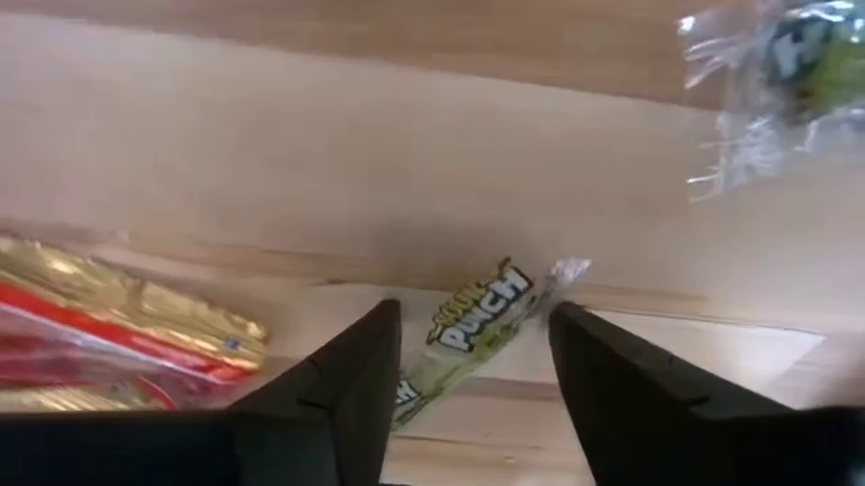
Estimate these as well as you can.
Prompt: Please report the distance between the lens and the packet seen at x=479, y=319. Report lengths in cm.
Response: 10.3

